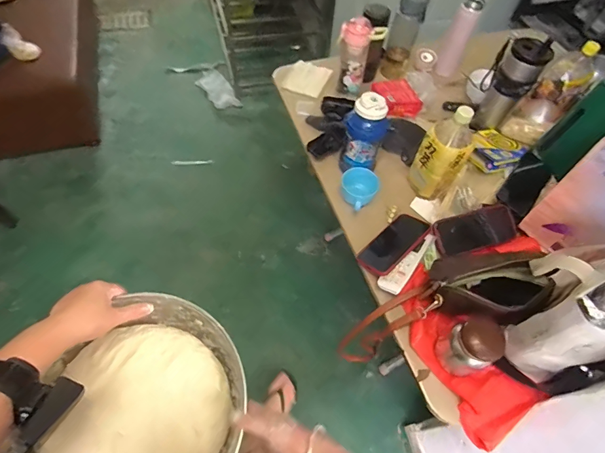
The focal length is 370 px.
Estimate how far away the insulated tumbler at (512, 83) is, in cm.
86.2
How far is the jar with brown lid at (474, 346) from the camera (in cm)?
60.5
